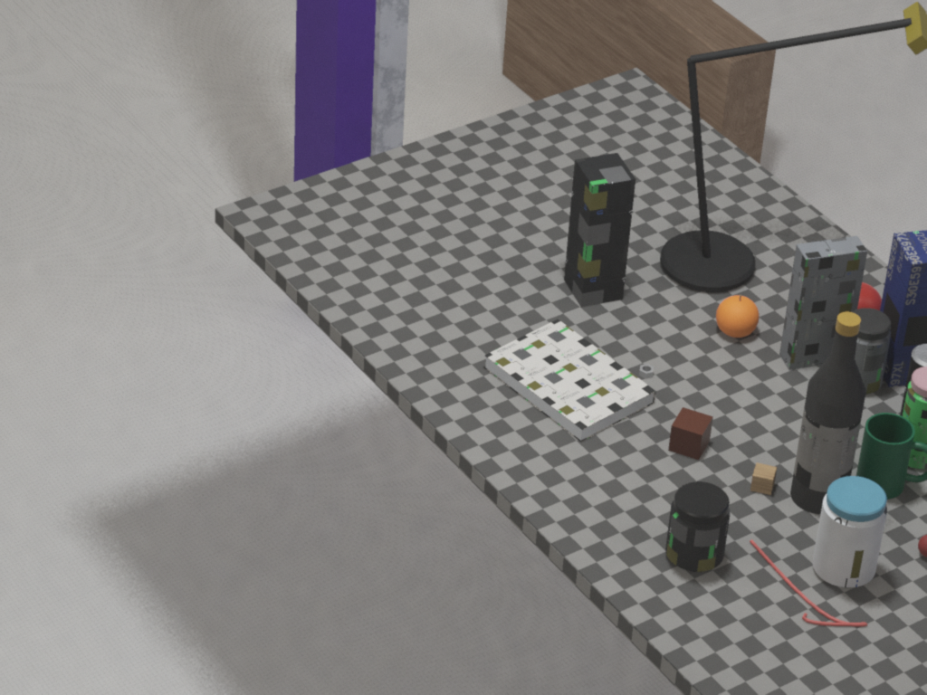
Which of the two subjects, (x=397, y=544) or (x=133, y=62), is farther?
(x=133, y=62)

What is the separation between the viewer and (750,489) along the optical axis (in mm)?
3714

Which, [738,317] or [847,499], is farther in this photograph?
[738,317]

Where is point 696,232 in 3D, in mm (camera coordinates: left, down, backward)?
(-350, -173, -4150)

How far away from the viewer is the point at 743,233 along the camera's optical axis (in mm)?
4185

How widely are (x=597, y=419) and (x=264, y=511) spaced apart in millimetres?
1213

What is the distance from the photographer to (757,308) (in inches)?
156.30

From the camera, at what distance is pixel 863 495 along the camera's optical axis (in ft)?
11.56

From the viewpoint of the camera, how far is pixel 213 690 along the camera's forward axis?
4508 mm

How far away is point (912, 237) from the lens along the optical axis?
12.535 ft

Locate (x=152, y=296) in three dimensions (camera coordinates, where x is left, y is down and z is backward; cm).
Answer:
(60.0, -9.9, -532.8)

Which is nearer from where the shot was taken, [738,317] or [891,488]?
[891,488]

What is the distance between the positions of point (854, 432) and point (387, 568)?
52.83 inches

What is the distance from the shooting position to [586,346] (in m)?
3.91

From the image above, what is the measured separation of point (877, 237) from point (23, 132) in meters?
1.77

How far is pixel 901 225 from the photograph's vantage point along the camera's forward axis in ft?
18.50

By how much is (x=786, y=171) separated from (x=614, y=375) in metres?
2.01
